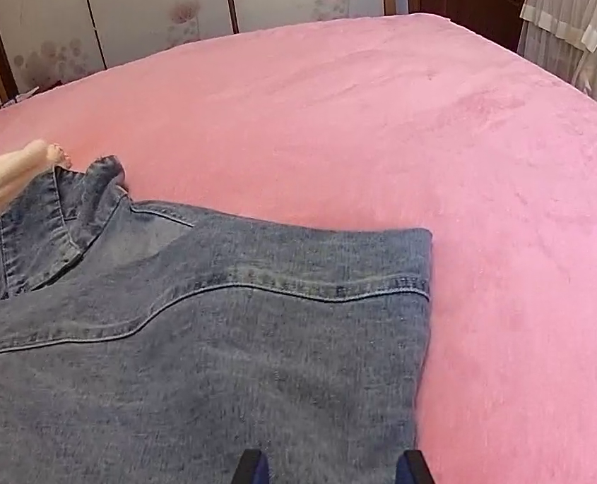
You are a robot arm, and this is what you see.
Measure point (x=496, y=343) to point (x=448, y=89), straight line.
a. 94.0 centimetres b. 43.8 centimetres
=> b. 43.8 centimetres
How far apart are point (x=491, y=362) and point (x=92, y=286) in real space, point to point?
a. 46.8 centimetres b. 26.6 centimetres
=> b. 26.6 centimetres
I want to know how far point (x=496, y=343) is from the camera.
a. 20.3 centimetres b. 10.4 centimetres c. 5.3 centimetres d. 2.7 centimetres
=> a. 20.3 centimetres
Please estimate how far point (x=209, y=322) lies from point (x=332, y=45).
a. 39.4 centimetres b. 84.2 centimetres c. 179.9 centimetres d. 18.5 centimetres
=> b. 84.2 centimetres
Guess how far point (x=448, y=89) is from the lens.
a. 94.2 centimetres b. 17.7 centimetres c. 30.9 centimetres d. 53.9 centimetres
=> d. 53.9 centimetres
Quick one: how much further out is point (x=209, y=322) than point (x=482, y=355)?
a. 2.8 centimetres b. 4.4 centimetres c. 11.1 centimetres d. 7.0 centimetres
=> b. 4.4 centimetres
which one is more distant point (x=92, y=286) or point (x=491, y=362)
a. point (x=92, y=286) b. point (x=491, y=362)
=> a. point (x=92, y=286)
